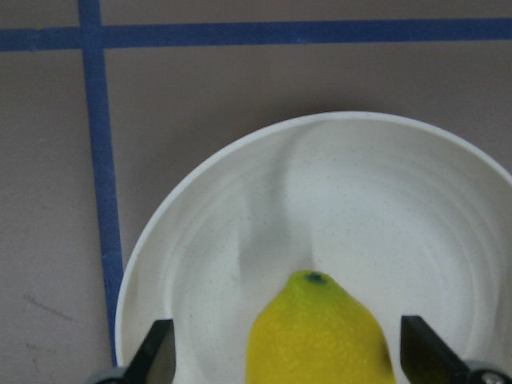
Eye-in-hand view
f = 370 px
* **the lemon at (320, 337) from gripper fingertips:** 3.1 cm
